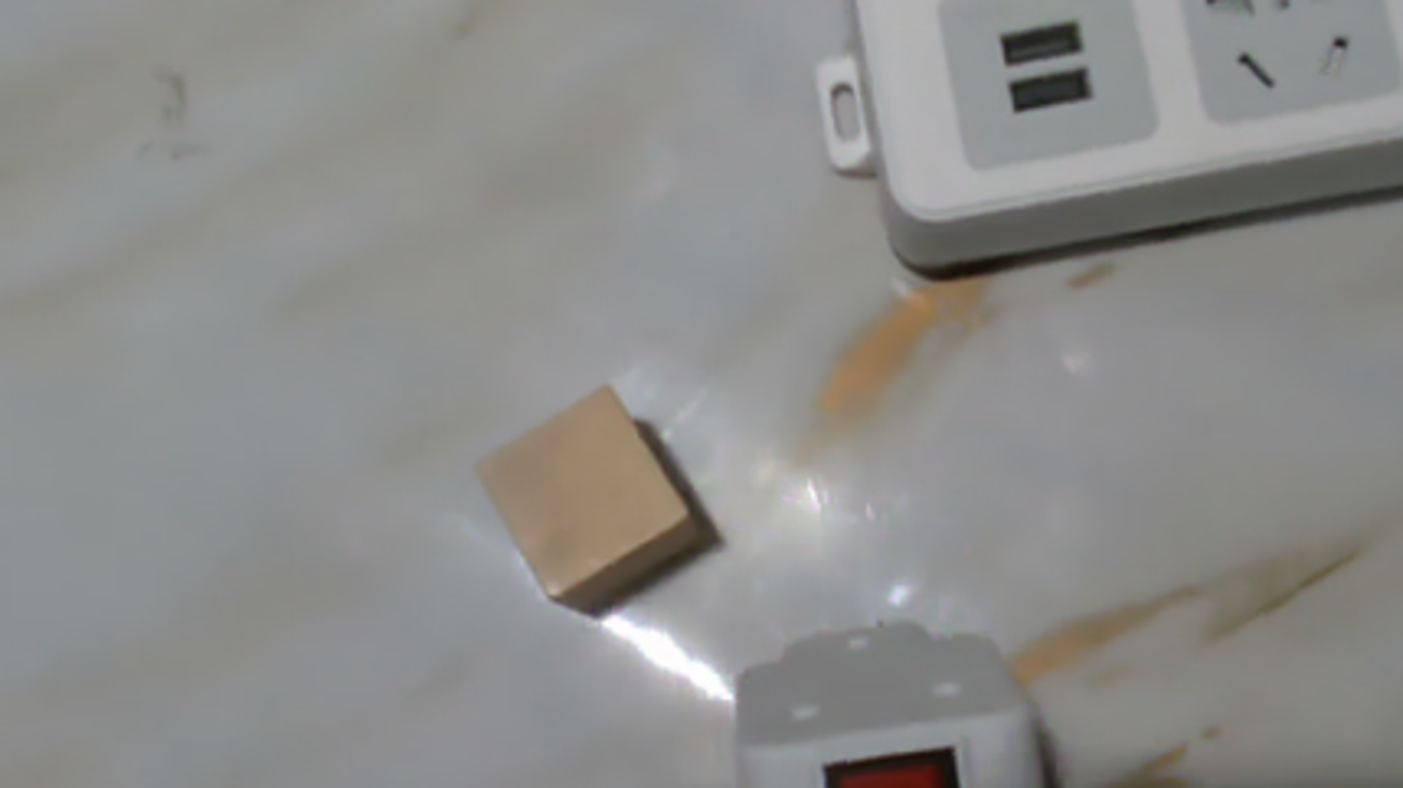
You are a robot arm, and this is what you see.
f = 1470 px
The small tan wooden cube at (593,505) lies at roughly 27 centimetres from the camera.
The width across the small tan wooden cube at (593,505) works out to 3 centimetres.
